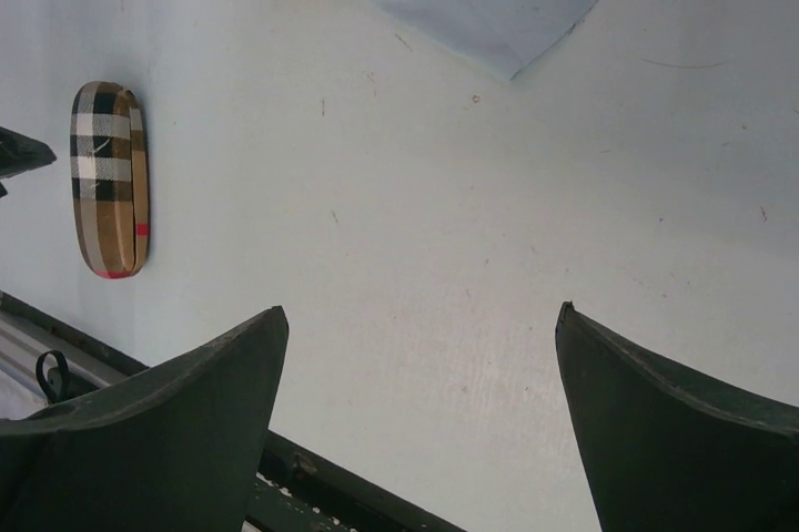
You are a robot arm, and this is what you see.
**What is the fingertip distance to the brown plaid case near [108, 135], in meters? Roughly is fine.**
Estimated at 0.35 m.

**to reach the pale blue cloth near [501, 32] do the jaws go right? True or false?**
true

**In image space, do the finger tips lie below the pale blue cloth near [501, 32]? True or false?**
True.

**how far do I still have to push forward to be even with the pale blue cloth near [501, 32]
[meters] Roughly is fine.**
Something like 0.17 m.

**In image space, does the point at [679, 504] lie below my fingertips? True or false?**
True.

